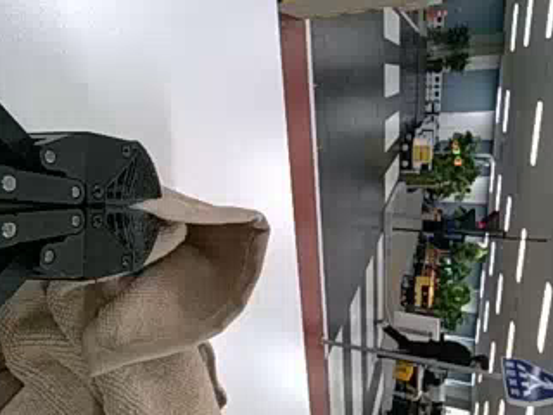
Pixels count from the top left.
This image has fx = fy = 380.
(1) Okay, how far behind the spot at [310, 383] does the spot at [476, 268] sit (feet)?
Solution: Depth-wise, the spot at [476, 268] exceeds the spot at [310, 383] by 27.8 ft.
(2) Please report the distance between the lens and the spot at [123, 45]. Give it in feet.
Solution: The spot at [123, 45] sits 0.9 ft from the camera.
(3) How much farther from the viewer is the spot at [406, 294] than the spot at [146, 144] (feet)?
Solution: Relative to the camera, the spot at [406, 294] is deeper than the spot at [146, 144] by 29.7 ft.
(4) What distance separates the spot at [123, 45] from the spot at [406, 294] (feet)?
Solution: As the crow flies, the spot at [123, 45] to the spot at [406, 294] is 32.7 ft.
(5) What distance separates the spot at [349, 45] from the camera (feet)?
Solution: The distance from the camera to the spot at [349, 45] is 13.4 ft.
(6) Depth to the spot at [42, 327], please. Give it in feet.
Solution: The spot at [42, 327] is at a depth of 0.8 ft.
